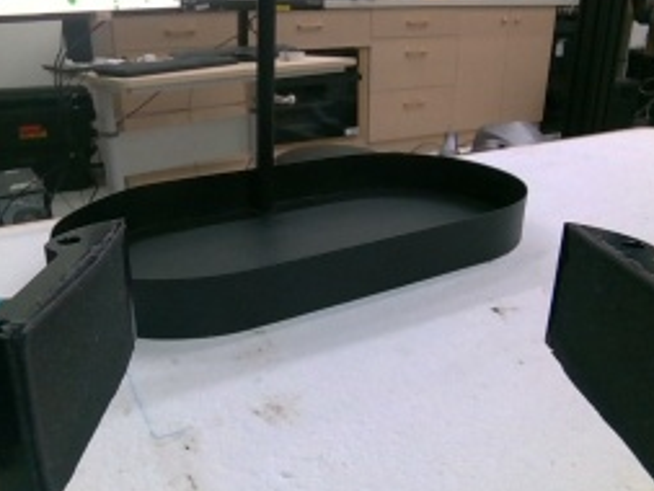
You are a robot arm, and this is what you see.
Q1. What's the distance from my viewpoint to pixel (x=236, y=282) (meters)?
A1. Around 0.245 m.

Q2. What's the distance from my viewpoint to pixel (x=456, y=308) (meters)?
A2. Around 0.290 m.

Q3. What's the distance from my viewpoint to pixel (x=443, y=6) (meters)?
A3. Around 2.301 m.

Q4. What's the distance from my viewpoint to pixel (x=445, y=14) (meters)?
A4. Around 2.323 m.

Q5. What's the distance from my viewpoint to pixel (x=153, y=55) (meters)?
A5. Around 1.694 m.

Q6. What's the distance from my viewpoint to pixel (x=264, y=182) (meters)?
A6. Around 0.405 m.

